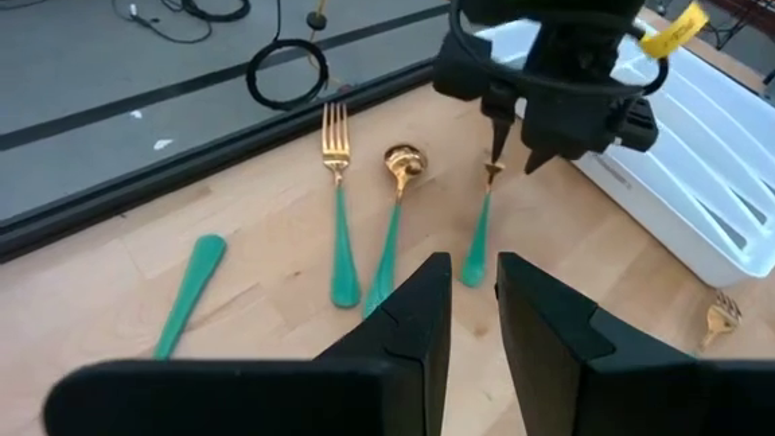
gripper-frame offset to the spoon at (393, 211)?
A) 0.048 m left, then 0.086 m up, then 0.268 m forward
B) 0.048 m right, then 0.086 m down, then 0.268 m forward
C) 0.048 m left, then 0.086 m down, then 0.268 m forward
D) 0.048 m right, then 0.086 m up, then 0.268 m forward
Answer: C) 0.048 m left, then 0.086 m down, then 0.268 m forward
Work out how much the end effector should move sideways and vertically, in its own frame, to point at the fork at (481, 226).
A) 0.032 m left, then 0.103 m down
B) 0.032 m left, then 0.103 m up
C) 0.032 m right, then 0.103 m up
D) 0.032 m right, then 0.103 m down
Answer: D) 0.032 m right, then 0.103 m down
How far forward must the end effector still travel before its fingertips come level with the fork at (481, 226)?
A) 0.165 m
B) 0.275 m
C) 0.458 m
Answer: B) 0.275 m
